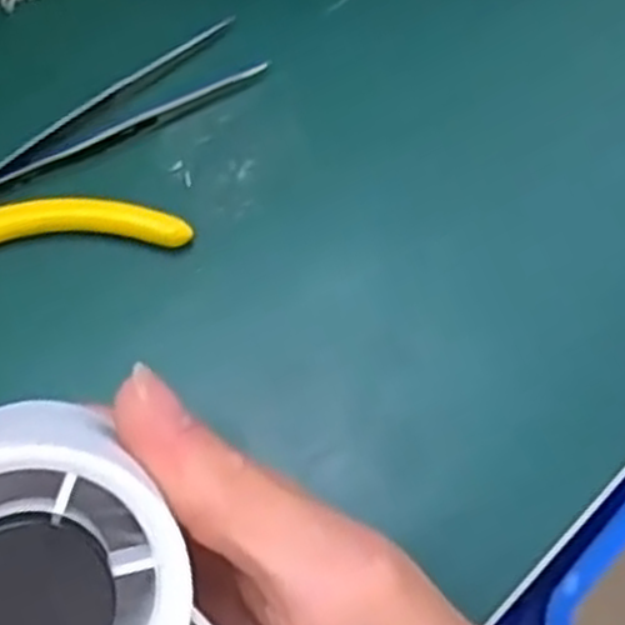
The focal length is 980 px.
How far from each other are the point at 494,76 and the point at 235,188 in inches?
3.84

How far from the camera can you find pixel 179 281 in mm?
300

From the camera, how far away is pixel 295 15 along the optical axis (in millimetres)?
325

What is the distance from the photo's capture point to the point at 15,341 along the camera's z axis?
0.290 m

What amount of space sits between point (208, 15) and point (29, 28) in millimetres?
59

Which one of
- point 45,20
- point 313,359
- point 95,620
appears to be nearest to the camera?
point 95,620

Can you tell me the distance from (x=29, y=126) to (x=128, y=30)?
47 millimetres

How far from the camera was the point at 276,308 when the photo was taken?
0.298 metres

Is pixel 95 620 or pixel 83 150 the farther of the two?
pixel 83 150

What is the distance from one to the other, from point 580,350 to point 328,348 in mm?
77

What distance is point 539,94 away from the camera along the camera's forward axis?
1.088ft

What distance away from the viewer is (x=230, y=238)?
0.303m

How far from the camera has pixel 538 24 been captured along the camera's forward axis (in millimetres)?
335

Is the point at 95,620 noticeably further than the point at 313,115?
No

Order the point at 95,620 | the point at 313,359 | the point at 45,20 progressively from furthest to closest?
1. the point at 45,20
2. the point at 313,359
3. the point at 95,620

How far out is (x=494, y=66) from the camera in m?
0.330

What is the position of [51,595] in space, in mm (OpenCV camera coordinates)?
(-47, 51, 177)

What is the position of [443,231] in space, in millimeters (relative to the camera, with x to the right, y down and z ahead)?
(42, -26, 314)

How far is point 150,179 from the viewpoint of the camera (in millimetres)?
307

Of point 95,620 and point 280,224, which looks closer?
point 95,620

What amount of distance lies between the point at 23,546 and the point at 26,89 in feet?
0.606

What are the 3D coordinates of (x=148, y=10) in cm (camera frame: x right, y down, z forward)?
(-5.5, -10.1, 32.7)

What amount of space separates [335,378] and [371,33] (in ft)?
0.389
